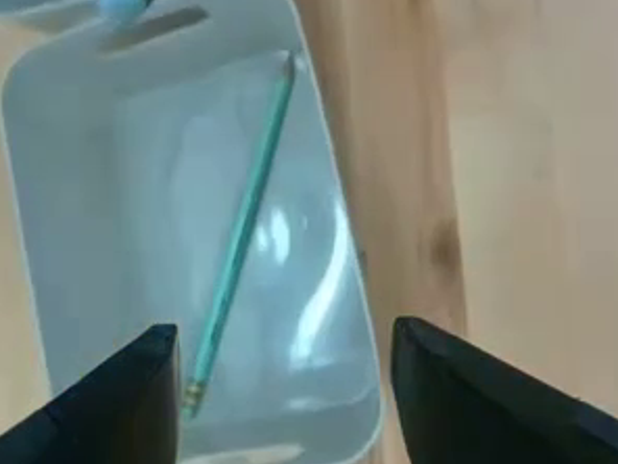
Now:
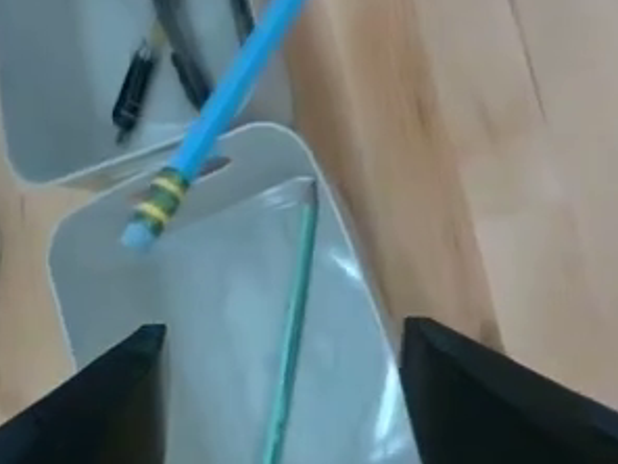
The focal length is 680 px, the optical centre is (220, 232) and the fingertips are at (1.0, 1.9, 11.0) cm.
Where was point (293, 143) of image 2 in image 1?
[280, 1]
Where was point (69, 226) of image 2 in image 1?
[26, 66]
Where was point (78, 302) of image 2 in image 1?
[28, 149]
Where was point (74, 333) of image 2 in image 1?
[21, 184]
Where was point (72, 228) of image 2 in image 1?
[27, 70]
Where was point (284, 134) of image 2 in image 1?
out of view
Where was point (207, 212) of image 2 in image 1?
[173, 79]
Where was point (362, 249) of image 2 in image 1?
[333, 133]
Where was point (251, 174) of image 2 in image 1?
[227, 38]
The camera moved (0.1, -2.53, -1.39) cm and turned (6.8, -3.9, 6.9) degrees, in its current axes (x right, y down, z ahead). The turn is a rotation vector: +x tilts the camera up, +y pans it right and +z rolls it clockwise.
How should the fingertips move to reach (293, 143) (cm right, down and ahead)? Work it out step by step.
Same point in image 1: (280, 1)
Lens distortion: small
Corrected for the turn = (280, 1) rotated by (-6.8, 3.9, -6.9) degrees = (301, 78)
Disparity in y = 78 − 143 = -65 px
Pixels from centre = 78 − 232 = -154 px
Depth = (focal length × move down − pixels from centre × move ahead) / disparity = (680 × (-2.53) − (-154) × (-1.39)) / (-65) = (-1720.4 − 214.06) / (-65) = -1934.46 / (-65) = 29.8 cm
Right of the camera = (x − centre x) × depth / focal length = (293 − 220) × 29.8 / 680 = 3.2 cm
Down from the camera = (y − centre y) × depth / focal length = (143 − 232) × 29.8 / 680 = -3.9 cm
From the fingertips = (right, down, depth) − fingertips = (3.2, -3.9, 29.8) − (1.0, 1.9, 11.0) = (2.2, -5.8, 18.8) cm
Between the fingers? no
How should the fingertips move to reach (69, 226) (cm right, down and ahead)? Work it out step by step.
Same point in image 1: (26, 66)
Lens distortion: small
Corrected for the turn = (26, 66) rotated by (-6.8, 3.9, -6.9) degrees = (65, 172)
Disparity in y = 172 − 226 = -54 px
Pixels from centre = 172 − 232 = -60 px
Depth = (focal length × move down − pixels from centre × move ahead) / disparity = (680 × (-2.53) − (-60) × (-1.39)) / (-54) = (-1720.4 − 83.4) / (-54) = -1803.8 / (-54) = 33.4 cm
Right of the camera = (x − centre x) × depth / focal length = (69 − 220) × 33.4 / 680 = -7.4 cm
Down from the camera = (y − centre y) × depth / focal length = (226 − 232) × 33.4 / 680 = -0.3 cm
From the fingertips = (right, down, depth) − fingertips = (-7.4, -0.3, 33.4) − (1.0, 1.9, 11.0) = (-8.4, -2.2, 22.4) cm
Between the fingers? no
